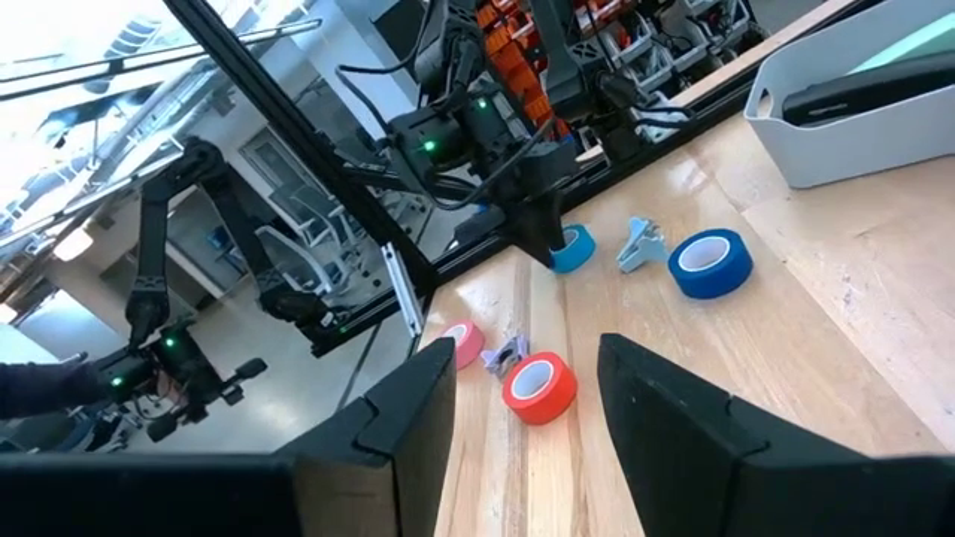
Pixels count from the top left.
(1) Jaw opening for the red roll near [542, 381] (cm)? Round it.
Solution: 6 cm
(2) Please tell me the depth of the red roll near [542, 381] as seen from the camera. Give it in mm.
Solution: 426 mm
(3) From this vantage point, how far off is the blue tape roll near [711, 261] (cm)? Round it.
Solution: 40 cm
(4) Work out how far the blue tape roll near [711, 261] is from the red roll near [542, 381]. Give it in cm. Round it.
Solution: 17 cm
